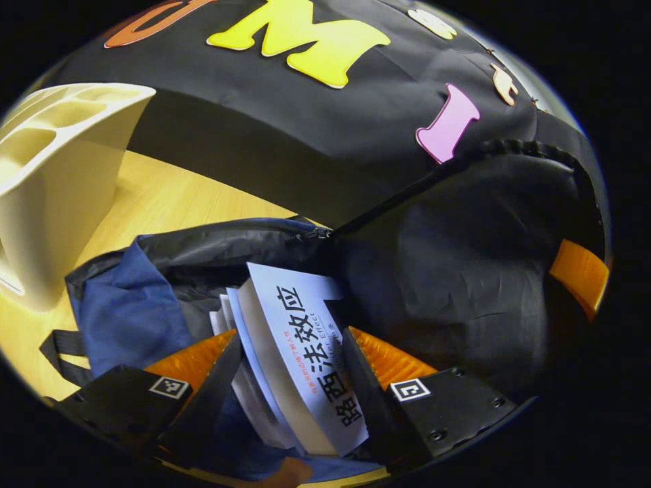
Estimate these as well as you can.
What is the distance between the camera and the open schoolbag near 133,318? Give it in inches. Leave out the unit. 3.9
What's the range from the camera to the book near 306,359? Give it in inches. Leave out the unit. 4.4
So how far away from us is the spot at 148,244 in this picture? Give it in inches. Leave out the unit. 5.4
Along the viewing direction, how far away is the spot at 283,196? Give it in inches. Leave out the unit. 19.4
Which one's further back, the spot at 237,141 or the spot at 139,261? spot at 237,141
distance camera the spot at 205,149
Give it in inches. Leave out the unit. 13.9
